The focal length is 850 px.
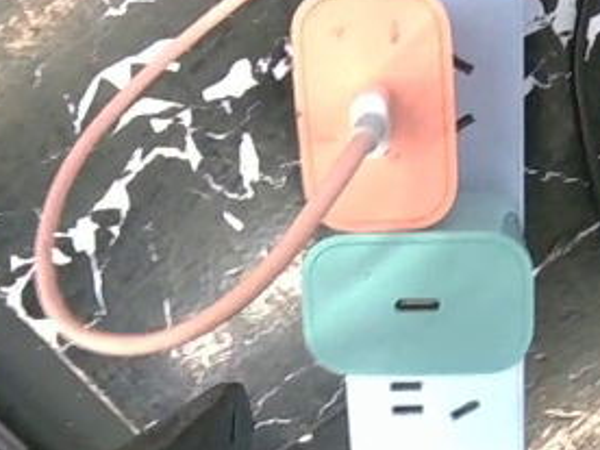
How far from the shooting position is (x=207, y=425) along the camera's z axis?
0.127 metres

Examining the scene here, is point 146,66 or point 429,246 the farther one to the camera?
point 146,66

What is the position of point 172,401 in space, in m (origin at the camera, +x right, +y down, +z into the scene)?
(-0.035, 0.050, 0.249)

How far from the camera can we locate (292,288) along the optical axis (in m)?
0.234

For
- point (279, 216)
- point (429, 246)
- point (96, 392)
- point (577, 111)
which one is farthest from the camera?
point (96, 392)

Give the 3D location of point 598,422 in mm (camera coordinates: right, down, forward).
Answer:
(84, 56, 229)

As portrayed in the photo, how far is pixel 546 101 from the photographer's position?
21.2 centimetres

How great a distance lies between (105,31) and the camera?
22.7 centimetres

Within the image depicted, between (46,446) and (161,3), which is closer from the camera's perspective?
(161,3)

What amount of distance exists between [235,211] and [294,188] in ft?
0.056

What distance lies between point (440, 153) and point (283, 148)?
0.269ft

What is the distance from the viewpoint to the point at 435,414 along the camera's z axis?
8.11 inches

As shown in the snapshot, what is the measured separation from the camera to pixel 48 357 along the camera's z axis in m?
0.253

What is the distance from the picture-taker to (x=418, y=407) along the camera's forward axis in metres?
0.207

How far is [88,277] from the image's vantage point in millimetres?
244

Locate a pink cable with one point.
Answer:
(48, 242)

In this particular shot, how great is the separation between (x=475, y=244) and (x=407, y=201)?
0.048 feet

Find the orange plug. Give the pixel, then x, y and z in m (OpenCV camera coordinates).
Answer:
(379, 107), at (0.012, -0.018, 0.133)

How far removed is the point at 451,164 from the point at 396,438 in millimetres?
88
